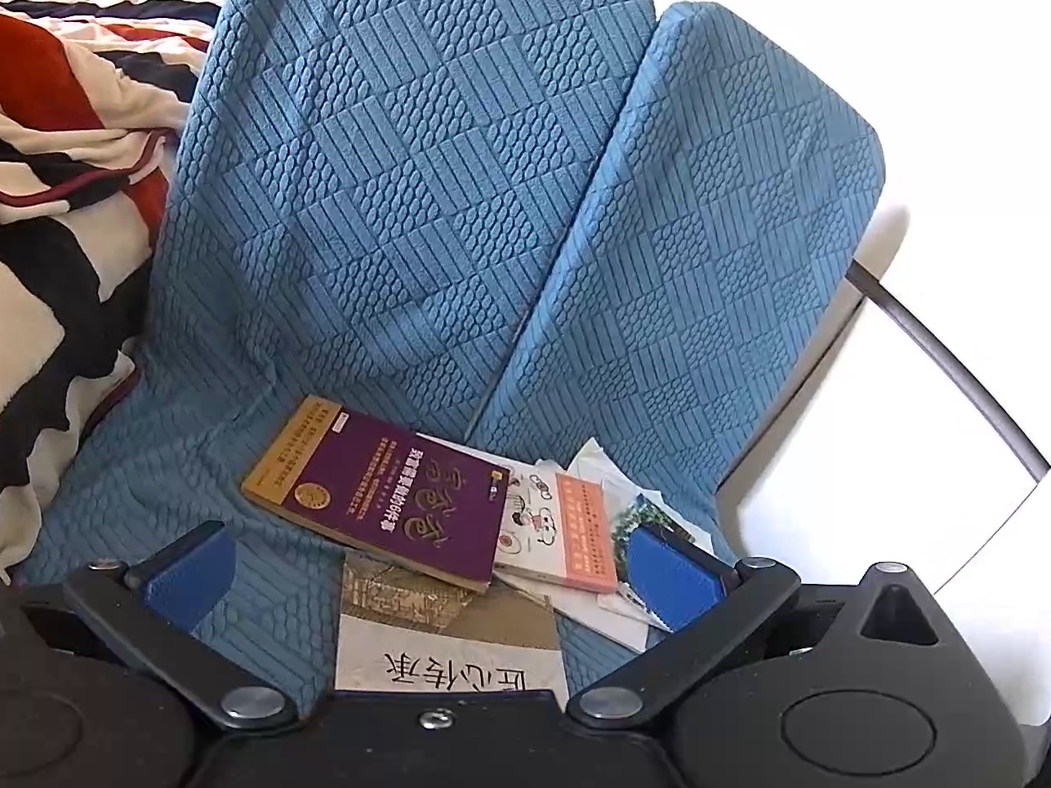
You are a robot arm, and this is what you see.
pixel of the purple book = (380, 492)
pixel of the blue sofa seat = (261, 606)
